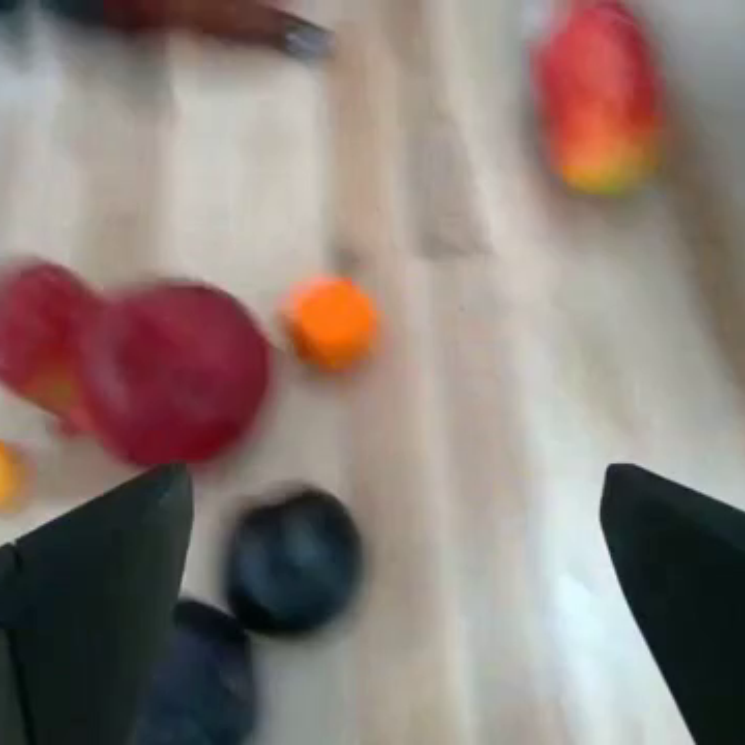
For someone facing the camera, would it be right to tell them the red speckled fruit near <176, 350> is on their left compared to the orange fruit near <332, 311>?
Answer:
no
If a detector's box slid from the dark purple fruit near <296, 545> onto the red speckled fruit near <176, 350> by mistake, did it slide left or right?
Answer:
left
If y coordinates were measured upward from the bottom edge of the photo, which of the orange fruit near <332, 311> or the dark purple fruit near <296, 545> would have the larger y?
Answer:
the orange fruit
